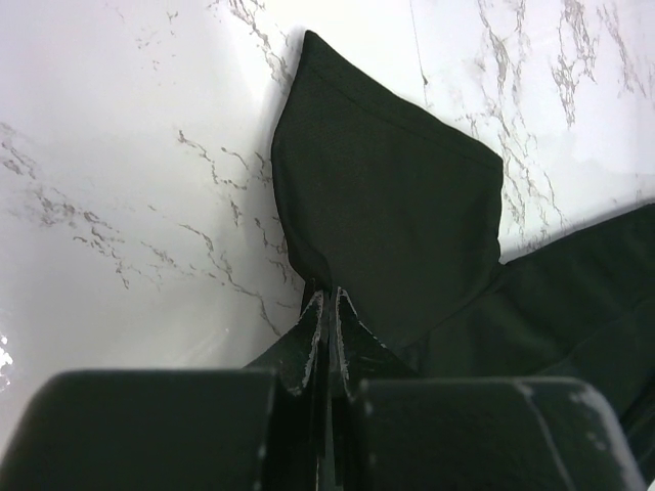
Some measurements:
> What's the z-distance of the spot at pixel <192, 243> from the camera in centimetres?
15.0 centimeters
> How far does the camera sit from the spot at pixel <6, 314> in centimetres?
12.1 centimeters
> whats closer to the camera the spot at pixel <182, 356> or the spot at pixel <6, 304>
the spot at pixel <6, 304>
